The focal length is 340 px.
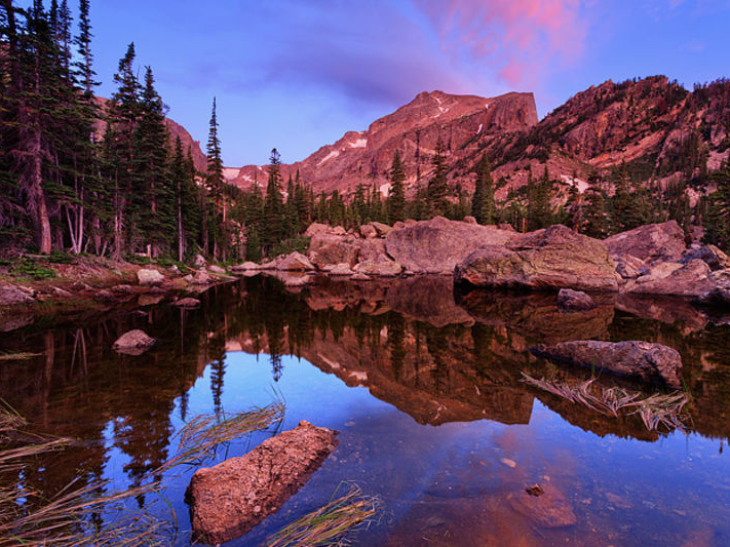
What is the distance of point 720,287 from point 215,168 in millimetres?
44944

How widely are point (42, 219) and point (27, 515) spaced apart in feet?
75.4

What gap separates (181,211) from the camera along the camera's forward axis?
35.9 m

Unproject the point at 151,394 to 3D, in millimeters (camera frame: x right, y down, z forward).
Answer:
(-3679, 2099, 5997)

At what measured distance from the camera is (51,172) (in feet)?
70.2

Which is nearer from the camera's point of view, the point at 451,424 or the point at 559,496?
the point at 559,496

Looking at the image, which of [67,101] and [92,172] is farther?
[92,172]

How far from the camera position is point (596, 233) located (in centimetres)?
4104

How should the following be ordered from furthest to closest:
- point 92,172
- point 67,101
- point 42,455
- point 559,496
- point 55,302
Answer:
1. point 92,172
2. point 67,101
3. point 55,302
4. point 42,455
5. point 559,496

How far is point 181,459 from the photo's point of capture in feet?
13.4

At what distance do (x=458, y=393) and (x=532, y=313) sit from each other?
9307mm

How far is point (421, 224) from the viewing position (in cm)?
3724

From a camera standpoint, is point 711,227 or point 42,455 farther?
point 711,227

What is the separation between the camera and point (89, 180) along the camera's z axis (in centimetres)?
2409

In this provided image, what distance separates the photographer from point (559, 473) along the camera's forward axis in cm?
366

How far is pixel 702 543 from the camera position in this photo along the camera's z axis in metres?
2.69

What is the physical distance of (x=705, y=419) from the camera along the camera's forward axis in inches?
187

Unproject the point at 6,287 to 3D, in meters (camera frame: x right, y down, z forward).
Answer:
(-14.74, 0.59, 14.57)

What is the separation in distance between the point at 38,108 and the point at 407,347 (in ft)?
77.4

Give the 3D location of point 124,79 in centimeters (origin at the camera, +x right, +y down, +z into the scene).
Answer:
(-1947, -1581, 2829)

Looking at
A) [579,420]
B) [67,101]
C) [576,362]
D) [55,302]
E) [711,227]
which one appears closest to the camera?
[579,420]

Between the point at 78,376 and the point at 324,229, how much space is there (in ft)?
186

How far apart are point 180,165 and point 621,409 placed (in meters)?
41.1
